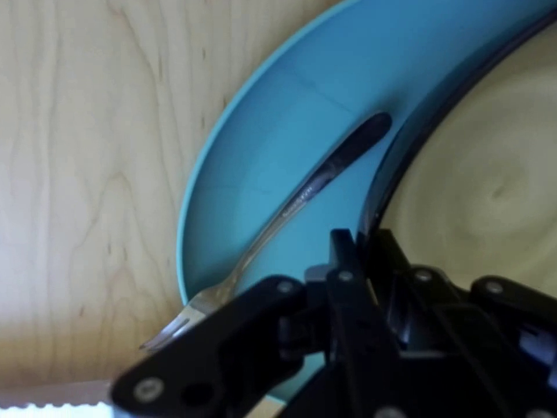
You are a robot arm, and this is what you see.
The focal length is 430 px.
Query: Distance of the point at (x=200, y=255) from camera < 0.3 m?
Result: yes
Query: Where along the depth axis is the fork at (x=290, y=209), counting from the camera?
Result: approximately 0.199 m
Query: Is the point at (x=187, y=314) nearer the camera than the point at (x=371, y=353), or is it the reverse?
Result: the point at (x=371, y=353)
